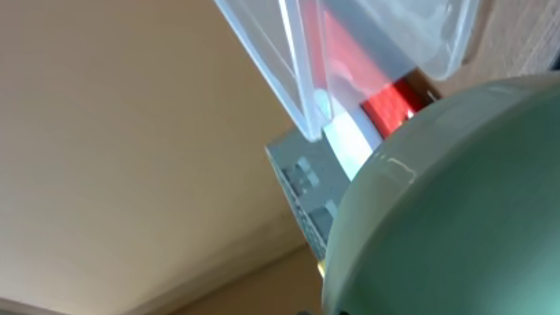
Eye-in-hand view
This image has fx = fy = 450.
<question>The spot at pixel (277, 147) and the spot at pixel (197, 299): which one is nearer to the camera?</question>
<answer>the spot at pixel (277, 147)</answer>
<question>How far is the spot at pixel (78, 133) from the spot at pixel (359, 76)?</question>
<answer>about 53.9 centimetres</answer>
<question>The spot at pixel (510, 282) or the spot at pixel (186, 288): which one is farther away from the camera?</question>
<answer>the spot at pixel (186, 288)</answer>
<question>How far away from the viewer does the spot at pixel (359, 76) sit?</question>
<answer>about 39.6 centimetres</answer>
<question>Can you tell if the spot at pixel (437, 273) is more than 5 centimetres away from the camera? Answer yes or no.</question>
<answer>yes</answer>
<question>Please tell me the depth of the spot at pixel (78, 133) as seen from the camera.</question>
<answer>about 75.8 centimetres</answer>
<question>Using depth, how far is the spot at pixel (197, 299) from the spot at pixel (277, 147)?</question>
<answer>about 75.9 centimetres</answer>
